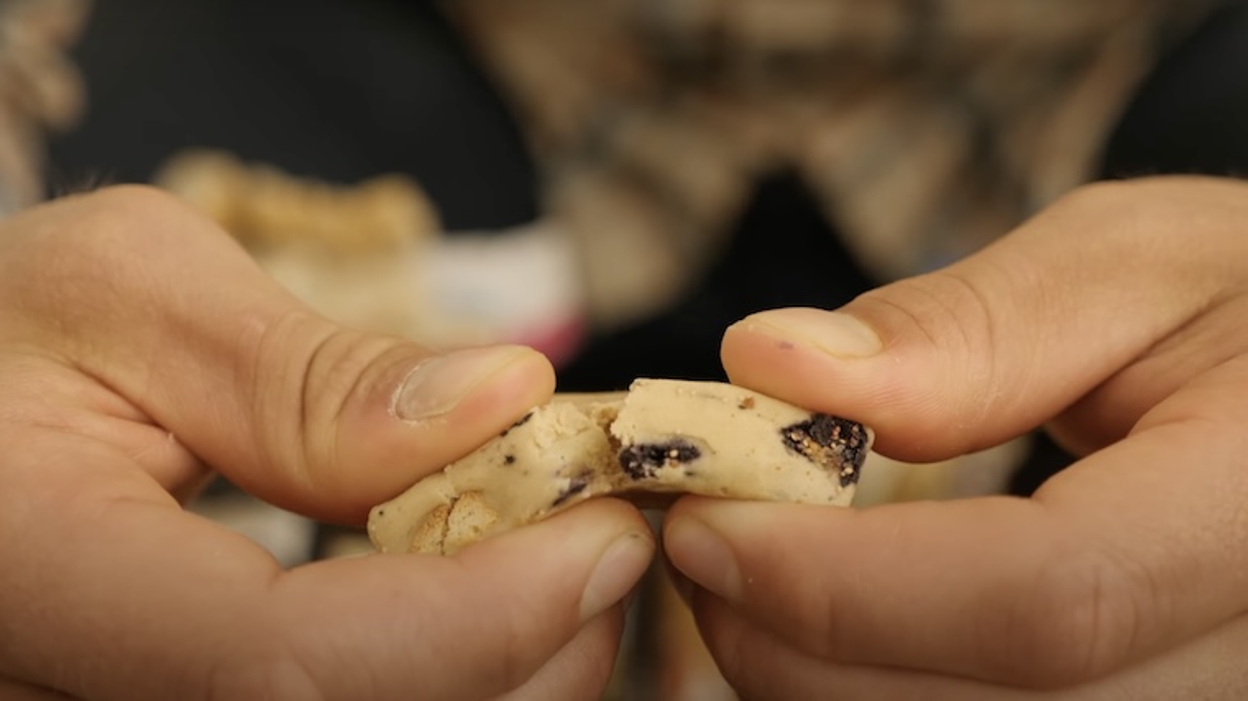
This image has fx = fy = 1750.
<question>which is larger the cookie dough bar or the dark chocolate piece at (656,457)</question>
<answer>cookie dough bar</answer>
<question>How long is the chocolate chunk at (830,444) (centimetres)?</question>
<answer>1.1</answer>
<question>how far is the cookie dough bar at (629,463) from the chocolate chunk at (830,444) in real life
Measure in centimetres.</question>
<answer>2.6</answer>
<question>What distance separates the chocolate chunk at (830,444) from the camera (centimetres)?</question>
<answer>22.1</answer>
